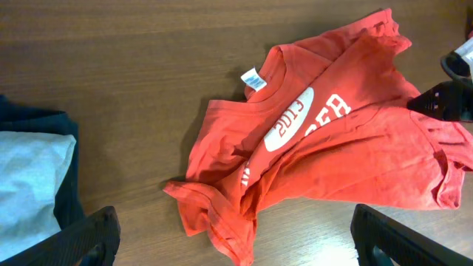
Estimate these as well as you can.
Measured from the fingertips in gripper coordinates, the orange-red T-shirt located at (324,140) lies 16.0 centimetres right, 13.3 centimetres down and 32.1 centimetres forward.
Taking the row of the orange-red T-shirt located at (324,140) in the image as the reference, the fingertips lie below it.
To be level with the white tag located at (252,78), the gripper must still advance 34.1 centimetres.
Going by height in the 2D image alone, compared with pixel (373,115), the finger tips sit lower.
